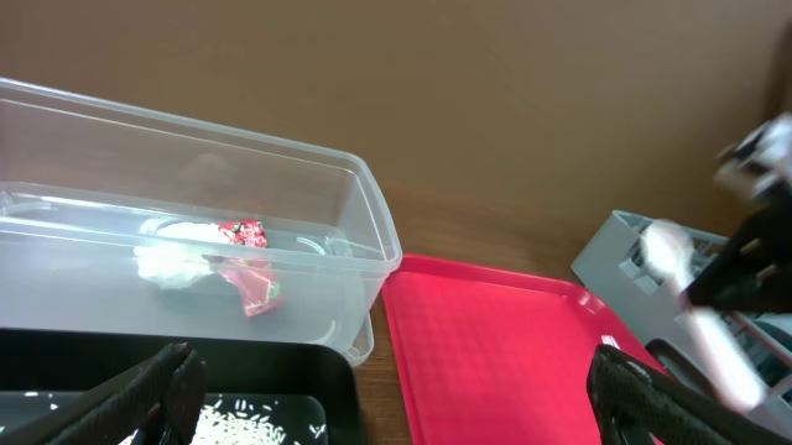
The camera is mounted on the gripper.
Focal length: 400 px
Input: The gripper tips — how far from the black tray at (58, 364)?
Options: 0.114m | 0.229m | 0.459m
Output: 0.229m
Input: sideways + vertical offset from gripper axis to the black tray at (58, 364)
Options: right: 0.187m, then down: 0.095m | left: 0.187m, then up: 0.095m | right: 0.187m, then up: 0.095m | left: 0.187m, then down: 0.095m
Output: left: 0.187m, then down: 0.095m
